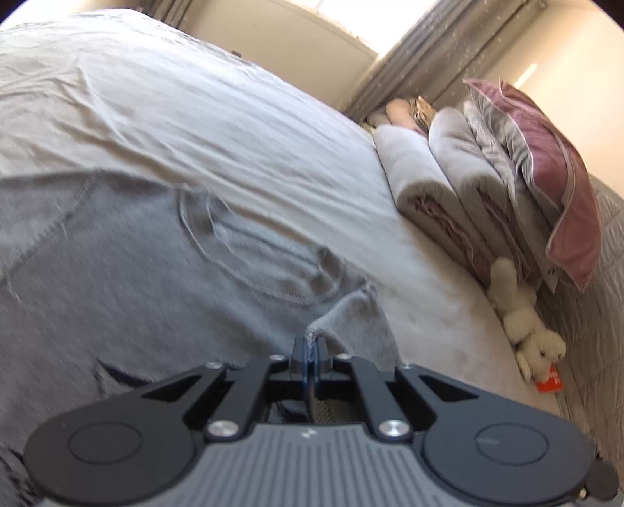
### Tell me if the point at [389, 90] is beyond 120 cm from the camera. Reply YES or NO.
YES.

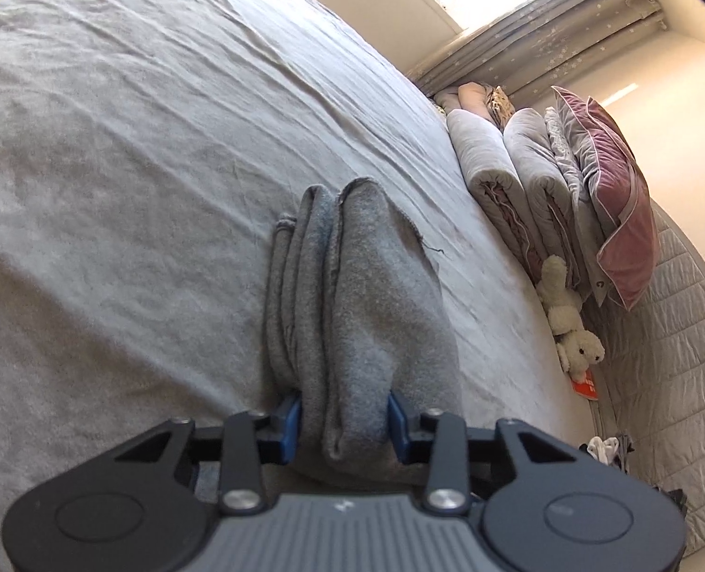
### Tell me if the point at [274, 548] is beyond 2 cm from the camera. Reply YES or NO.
YES.

